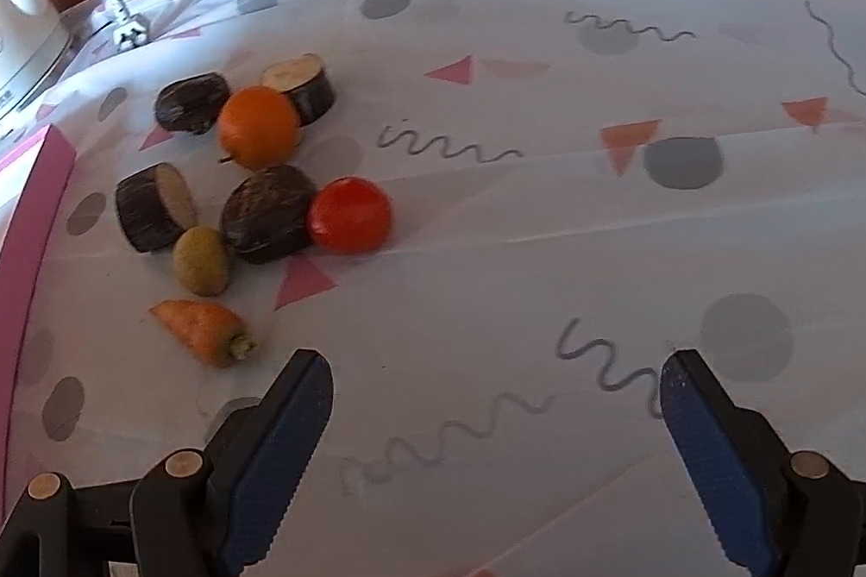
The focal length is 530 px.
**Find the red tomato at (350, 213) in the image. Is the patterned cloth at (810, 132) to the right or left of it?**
right

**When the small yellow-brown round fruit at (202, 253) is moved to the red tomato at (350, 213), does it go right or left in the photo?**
right

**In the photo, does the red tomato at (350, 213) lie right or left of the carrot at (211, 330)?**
right

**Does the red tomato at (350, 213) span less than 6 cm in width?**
yes

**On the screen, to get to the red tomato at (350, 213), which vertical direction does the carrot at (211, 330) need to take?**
up

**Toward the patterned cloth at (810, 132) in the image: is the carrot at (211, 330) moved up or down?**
up

